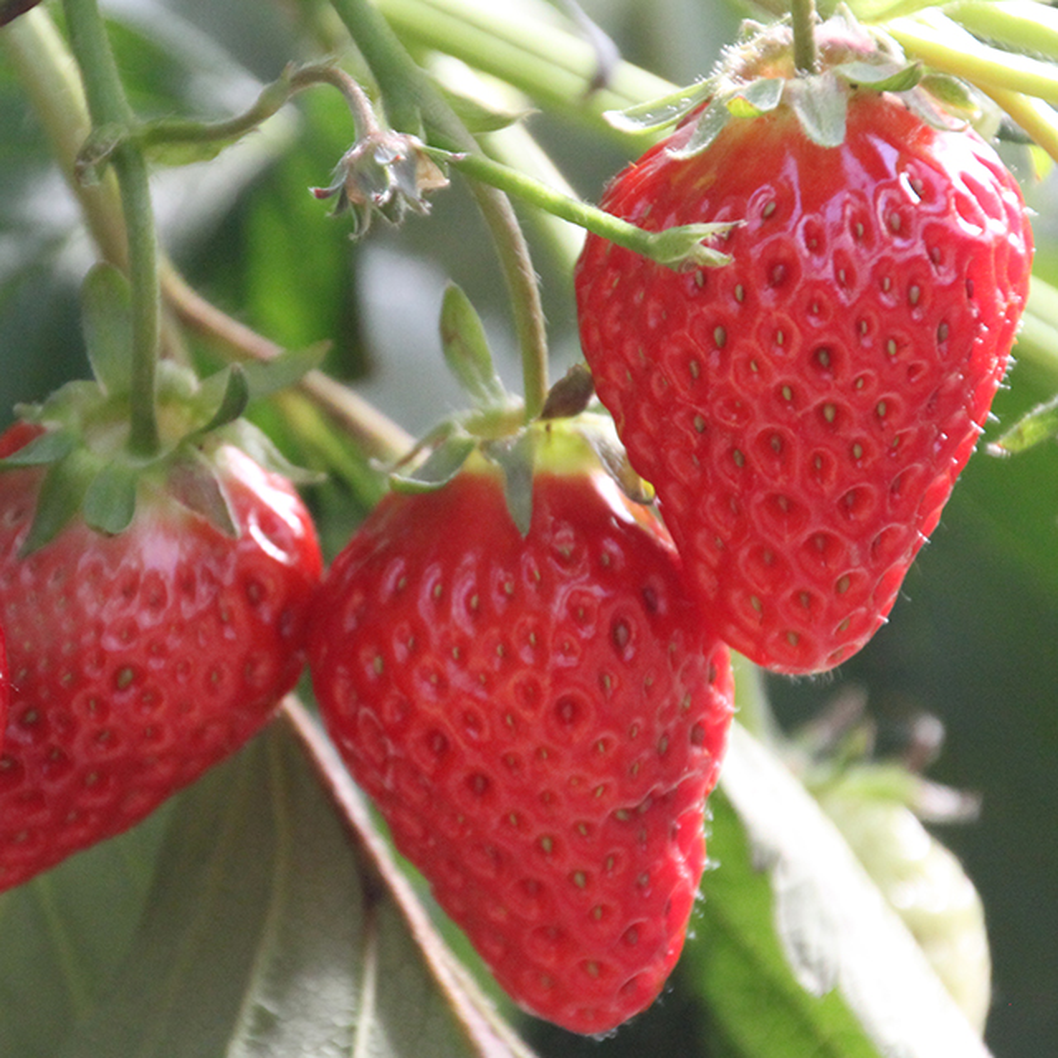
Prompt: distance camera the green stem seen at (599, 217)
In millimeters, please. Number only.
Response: 151

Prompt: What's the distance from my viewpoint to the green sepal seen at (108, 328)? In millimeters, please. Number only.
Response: 188

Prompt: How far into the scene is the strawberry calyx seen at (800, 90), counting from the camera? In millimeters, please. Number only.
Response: 163

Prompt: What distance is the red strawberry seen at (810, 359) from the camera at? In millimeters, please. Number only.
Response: 164

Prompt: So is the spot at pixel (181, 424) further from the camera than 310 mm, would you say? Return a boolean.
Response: false

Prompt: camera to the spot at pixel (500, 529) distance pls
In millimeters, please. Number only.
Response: 179

